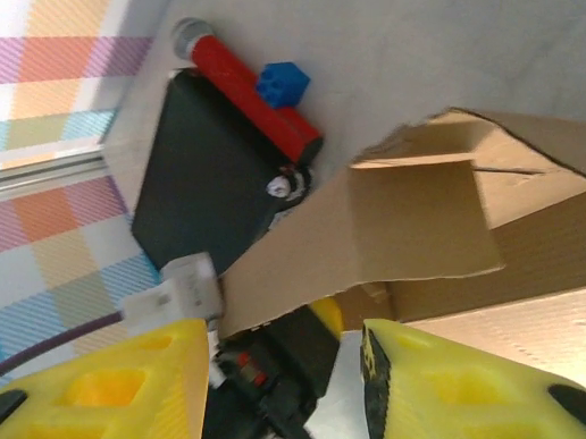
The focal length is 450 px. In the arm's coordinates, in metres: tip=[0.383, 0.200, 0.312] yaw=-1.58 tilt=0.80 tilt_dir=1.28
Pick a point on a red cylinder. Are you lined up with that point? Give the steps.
Red cylinder: at (248, 87)
Spot straight below the gripper: (414, 258)
Error right in the image ≈ -0.298 m
Error up in the image ≈ 0.028 m
Image right, in the arm's axes = (cos(yaw), sin(yaw)) = (cos(-1.58), sin(-1.58)) = (-0.009, -1.000)
Image up, in the arm's axes = (-sin(yaw), cos(yaw)) = (1.000, -0.009)
Move = error right · image right + error up · image up = -0.298 · (-0.009, -1.000) + 0.028 · (1.000, -0.009) = (0.031, 0.298) m
Goal = tip + move = (0.383, 0.200) + (0.031, 0.298) = (0.414, 0.498) m
Length of the move = √(0.031² + 0.298²) = 0.300 m
Lined up (within 0.02 m)? 0.300 ≥ 0.02, so no
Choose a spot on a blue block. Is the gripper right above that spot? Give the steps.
Blue block: at (282, 82)
Spot straight below the gripper: (414, 258)
Error right in the image ≈ -0.247 m
Error up in the image ≈ 0.036 m
Image right, in the arm's axes = (cos(yaw), sin(yaw)) = (cos(-1.58), sin(-1.58)) = (-0.009, -1.000)
Image up, in the arm's axes = (-sin(yaw), cos(yaw)) = (1.000, -0.009)
Move = error right · image right + error up · image up = -0.247 · (-0.009, -1.000) + 0.036 · (1.000, -0.009) = (0.038, 0.247) m
Goal = tip + move = (0.383, 0.200) + (0.038, 0.247) = (0.421, 0.447) m
Length of the move = √(0.038² + 0.247²) = 0.250 m
Lined up (within 0.02 m)? 0.250 ≥ 0.02, so no
